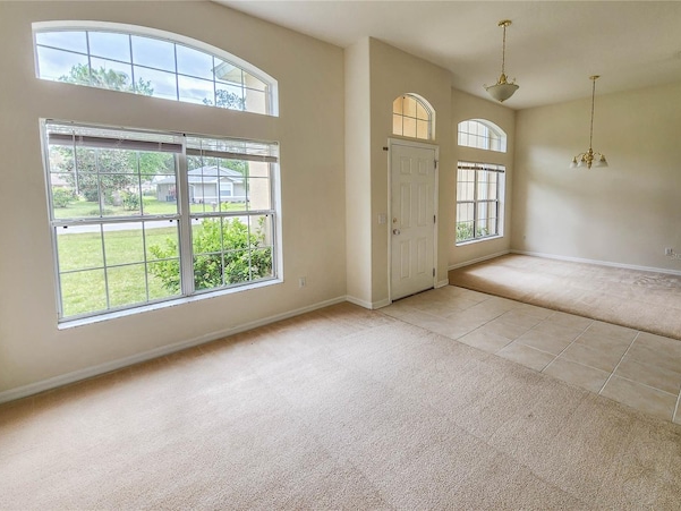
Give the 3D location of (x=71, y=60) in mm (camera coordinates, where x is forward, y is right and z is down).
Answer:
(2728, -2072, -1505)

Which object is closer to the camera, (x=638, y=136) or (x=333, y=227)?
(x=333, y=227)

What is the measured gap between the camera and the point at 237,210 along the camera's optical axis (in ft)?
12.1

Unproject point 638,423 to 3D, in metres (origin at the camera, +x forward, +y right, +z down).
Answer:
(2.14, 1.88, 1.06)

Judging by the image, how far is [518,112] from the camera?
7298mm

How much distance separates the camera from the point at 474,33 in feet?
12.4

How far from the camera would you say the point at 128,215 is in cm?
307

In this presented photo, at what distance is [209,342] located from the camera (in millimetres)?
3458

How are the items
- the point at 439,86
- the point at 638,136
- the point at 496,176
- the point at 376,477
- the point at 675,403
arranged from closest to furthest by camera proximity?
the point at 376,477
the point at 675,403
the point at 439,86
the point at 638,136
the point at 496,176

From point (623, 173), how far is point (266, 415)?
7171 millimetres

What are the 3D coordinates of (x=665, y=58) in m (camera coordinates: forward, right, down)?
(4.44, 4.27, -2.59)

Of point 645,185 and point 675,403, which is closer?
point 675,403

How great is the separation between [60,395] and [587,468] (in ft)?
11.5

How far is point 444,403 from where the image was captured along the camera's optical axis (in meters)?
2.39

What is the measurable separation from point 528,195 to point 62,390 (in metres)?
8.07

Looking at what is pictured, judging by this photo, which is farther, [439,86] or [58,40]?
[439,86]

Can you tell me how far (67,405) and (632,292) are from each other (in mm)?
6475

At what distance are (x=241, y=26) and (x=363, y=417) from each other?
12.0 ft

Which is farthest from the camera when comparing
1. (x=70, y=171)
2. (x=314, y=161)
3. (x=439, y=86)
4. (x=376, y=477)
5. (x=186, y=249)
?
(x=439, y=86)

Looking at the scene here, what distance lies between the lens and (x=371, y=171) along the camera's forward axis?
4.13m

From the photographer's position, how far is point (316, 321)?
397 cm

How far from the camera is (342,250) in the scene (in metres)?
4.54

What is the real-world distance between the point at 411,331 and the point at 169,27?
361 centimetres
